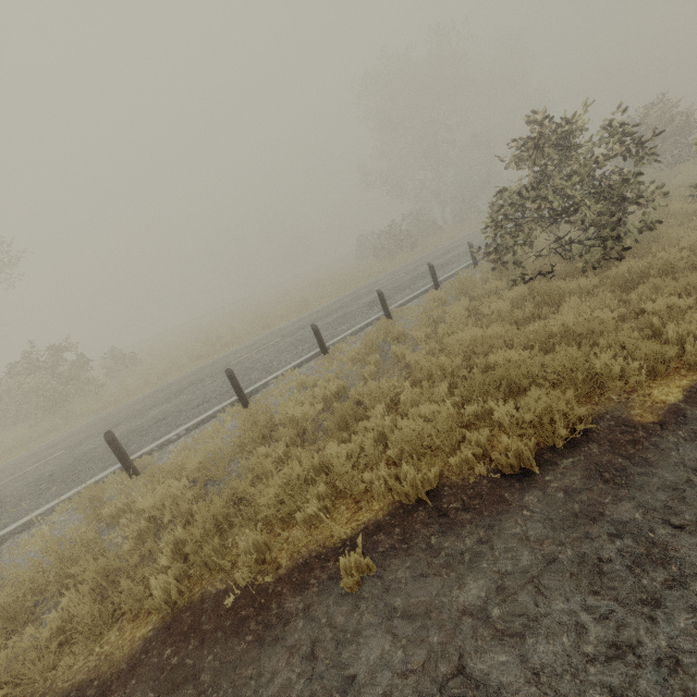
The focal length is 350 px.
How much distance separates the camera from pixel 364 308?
43.3 ft

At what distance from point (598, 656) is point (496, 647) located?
0.63m

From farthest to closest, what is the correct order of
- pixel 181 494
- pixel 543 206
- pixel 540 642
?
pixel 543 206
pixel 181 494
pixel 540 642

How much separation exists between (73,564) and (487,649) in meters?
4.95

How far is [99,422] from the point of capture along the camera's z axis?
11758mm

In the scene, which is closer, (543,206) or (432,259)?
(543,206)

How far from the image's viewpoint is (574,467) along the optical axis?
3.65 m

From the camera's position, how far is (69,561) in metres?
4.44

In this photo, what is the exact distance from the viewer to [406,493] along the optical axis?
3.93 m

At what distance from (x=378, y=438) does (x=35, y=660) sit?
461 centimetres

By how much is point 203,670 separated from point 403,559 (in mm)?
2028

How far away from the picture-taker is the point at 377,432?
17.1ft

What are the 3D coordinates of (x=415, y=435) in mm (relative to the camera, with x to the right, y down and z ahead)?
(865, 1118, 4500)

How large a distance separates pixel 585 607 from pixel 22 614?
598cm

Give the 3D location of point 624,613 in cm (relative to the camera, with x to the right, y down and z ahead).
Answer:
(194, 186, 244)

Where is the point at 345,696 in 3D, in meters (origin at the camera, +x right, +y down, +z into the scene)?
(-0.02, 2.57, 2.58)

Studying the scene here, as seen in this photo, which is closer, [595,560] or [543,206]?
[595,560]

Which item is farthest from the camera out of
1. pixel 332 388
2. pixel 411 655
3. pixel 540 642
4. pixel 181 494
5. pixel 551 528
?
pixel 332 388

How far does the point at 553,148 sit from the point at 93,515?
11036 mm

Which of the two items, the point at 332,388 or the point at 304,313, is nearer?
the point at 332,388

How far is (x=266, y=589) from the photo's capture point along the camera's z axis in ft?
11.9

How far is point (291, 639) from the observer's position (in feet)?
10.1
